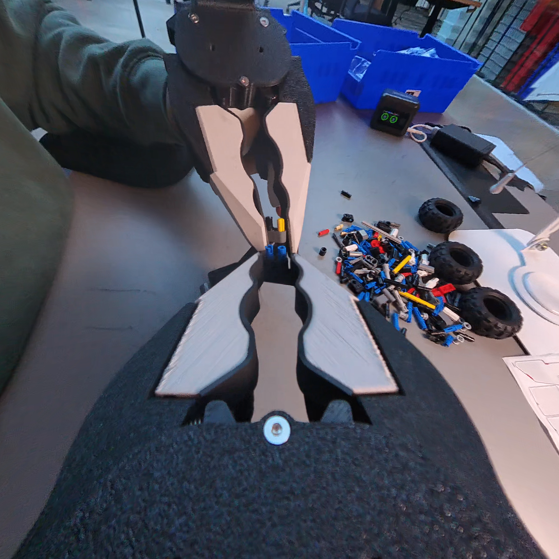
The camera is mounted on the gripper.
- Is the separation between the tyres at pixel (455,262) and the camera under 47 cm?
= yes
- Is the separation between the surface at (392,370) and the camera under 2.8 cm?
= no
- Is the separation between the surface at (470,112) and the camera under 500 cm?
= yes
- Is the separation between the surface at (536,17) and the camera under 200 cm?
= no
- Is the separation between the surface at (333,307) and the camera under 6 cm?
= no
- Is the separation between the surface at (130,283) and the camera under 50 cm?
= yes
